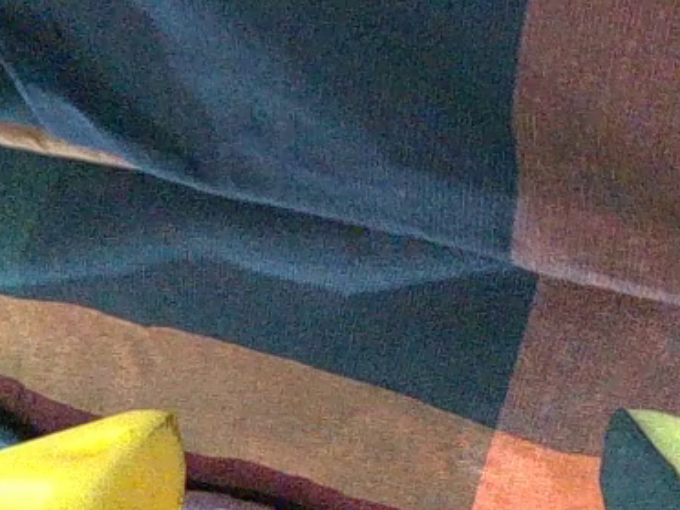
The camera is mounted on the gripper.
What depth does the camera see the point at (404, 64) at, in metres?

Close to 0.169 meters.

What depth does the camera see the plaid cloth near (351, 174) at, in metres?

Close to 0.180 meters.

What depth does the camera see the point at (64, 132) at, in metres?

Close to 0.196 meters.

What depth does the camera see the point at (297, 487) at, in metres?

Close to 0.223 meters.

